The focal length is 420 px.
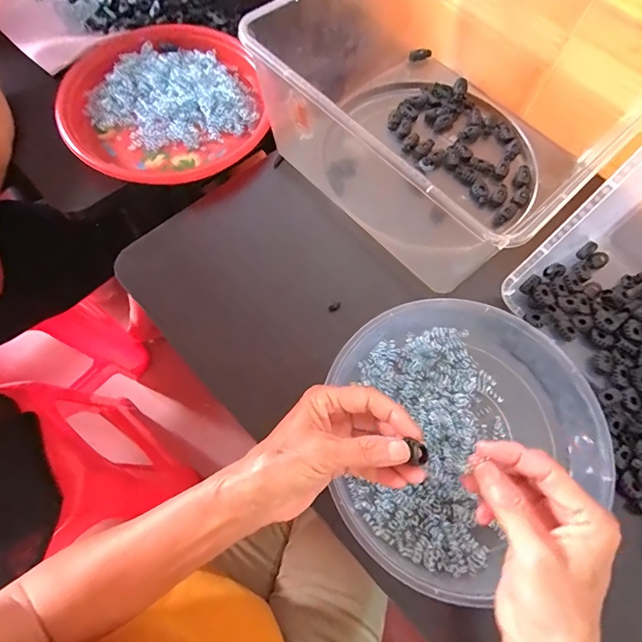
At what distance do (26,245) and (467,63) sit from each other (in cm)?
62.6

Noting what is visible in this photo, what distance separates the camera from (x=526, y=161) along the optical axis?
0.50 meters

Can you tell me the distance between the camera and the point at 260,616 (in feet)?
1.22

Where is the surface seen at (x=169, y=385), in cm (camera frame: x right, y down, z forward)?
(-43.5, 18.4, 121.0)

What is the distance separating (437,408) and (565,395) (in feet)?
0.40

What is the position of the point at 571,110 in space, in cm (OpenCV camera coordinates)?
(27.9, -23.5, 46.9)

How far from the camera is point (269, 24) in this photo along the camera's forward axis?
37.8cm

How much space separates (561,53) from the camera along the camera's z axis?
0.45 metres

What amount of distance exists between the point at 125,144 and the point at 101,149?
0.03 m

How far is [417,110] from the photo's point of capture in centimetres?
53.3

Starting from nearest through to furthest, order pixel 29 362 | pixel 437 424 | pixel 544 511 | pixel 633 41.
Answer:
pixel 544 511
pixel 437 424
pixel 633 41
pixel 29 362

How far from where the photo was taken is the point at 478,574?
32.8 cm

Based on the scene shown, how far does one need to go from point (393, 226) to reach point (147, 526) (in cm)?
37.0

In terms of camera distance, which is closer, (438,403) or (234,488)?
(234,488)

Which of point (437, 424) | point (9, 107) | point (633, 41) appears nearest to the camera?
point (437, 424)

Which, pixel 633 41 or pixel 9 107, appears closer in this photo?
pixel 633 41

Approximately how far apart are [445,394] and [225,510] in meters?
0.21

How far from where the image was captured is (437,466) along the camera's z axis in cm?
35.1

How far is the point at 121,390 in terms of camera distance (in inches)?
43.48

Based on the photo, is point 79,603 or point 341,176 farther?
point 341,176

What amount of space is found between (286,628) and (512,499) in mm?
344

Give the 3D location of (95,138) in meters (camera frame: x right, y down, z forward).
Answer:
(-0.264, -0.214, 0.492)

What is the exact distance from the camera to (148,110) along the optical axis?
1.635ft
